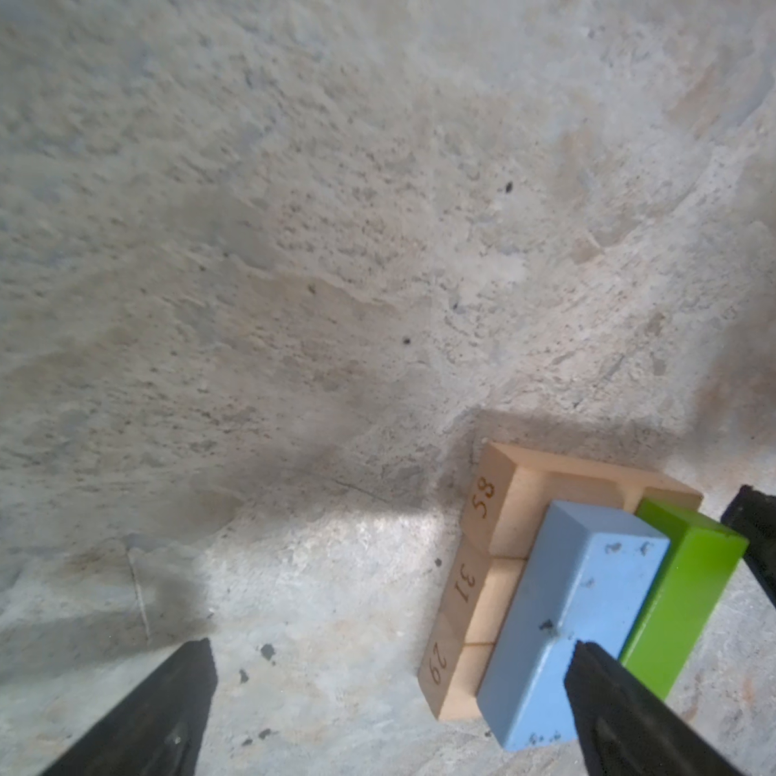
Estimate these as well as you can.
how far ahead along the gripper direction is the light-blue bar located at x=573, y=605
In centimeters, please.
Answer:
About 1.2 centimeters along the axis.
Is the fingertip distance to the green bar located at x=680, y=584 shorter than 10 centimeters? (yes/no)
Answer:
Yes.
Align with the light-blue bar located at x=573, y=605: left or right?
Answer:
The answer is right.
